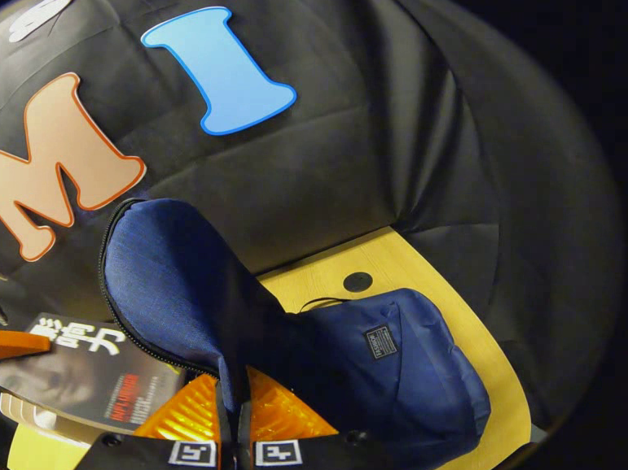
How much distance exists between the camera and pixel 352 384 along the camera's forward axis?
0.836 feet

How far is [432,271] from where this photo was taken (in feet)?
1.478

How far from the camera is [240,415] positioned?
78 millimetres

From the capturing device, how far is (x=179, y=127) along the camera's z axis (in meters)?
0.337

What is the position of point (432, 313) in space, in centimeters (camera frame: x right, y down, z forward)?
(16.4, 10.7, 30.5)

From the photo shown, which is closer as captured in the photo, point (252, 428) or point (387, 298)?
point (252, 428)

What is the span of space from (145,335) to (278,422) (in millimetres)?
74

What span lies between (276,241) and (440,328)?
339 millimetres

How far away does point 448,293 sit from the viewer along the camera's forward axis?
0.392 m

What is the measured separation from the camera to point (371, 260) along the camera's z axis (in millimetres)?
517

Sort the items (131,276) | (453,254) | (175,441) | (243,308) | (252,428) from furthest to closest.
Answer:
(453,254)
(243,308)
(131,276)
(252,428)
(175,441)

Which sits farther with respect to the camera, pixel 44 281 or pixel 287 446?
pixel 44 281

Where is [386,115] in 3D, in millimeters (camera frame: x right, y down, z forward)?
(152, -250, 432)

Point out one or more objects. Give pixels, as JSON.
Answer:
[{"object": "dark-covered book", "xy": [90, 375]}, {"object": "yellow table", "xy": [473, 318]}]

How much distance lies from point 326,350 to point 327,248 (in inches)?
11.59

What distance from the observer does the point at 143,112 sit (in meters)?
0.306

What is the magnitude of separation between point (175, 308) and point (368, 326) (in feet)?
0.911

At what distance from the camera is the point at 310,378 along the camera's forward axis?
26.1 cm
